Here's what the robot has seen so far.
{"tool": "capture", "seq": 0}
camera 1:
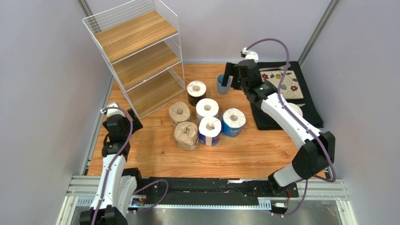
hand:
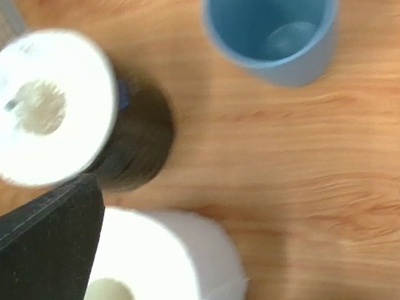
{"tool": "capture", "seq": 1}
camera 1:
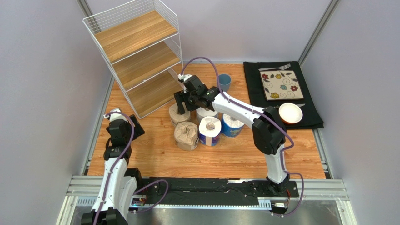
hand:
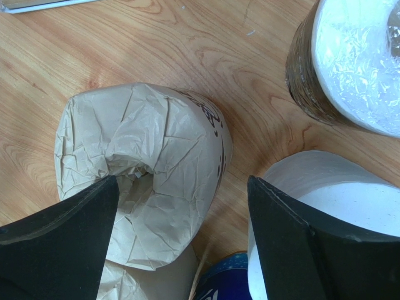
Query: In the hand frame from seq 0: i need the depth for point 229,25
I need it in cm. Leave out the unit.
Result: 33.8
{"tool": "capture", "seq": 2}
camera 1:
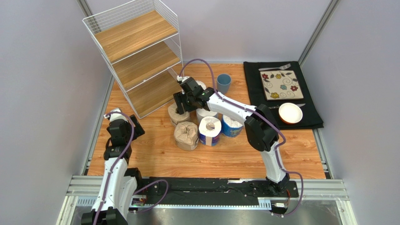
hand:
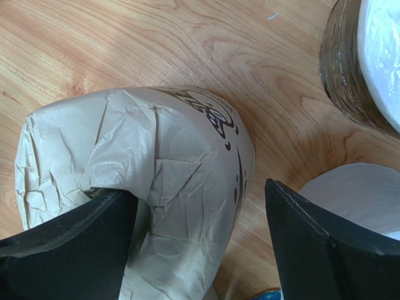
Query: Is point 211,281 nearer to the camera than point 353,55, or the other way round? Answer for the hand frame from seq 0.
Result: point 211,281
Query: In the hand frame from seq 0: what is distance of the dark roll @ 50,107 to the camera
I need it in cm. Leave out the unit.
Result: 33.1
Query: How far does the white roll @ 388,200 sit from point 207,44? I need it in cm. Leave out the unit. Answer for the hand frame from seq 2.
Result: 14.7
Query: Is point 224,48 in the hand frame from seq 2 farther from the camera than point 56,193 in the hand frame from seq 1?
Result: No
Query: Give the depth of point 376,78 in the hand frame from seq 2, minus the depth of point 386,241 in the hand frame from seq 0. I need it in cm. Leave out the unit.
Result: -25.1
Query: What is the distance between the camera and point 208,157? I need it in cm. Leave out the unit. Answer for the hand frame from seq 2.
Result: 11.9
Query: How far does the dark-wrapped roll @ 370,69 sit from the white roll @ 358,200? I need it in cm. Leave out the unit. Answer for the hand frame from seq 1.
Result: 6.4
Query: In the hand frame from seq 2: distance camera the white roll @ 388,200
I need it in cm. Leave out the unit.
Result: 14.2
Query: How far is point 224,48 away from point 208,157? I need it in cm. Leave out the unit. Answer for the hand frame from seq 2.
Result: 11.9
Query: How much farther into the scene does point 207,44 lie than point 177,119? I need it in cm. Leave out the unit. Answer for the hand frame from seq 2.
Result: 9.6
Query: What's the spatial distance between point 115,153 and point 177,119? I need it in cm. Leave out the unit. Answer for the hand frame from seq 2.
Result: 2.7
